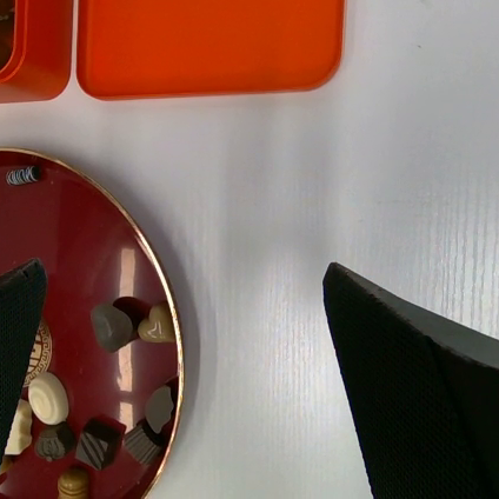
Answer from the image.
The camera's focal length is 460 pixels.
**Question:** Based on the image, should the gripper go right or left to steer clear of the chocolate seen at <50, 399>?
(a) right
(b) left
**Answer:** a

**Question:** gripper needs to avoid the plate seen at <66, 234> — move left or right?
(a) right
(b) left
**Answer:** a

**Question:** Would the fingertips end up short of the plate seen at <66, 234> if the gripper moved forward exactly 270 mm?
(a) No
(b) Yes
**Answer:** a

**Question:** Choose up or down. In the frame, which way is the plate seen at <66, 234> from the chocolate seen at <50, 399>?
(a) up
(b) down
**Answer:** a

